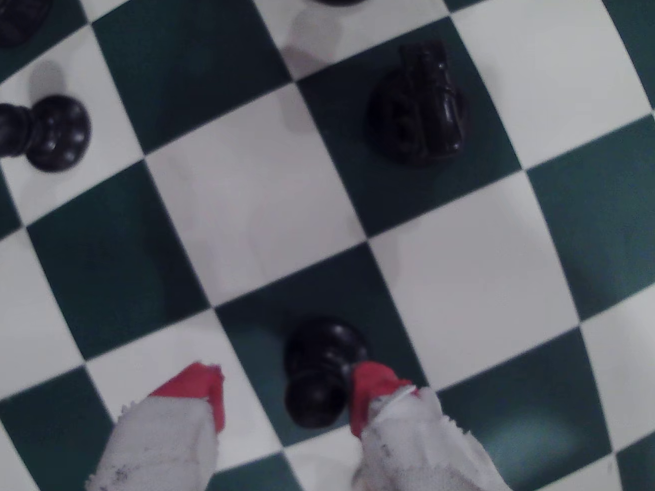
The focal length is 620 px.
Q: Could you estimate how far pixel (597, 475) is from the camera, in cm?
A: 13 cm.
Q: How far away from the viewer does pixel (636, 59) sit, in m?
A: 0.12 m.
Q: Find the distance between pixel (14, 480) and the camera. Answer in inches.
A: 6 in.
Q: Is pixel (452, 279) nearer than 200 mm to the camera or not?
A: Yes.
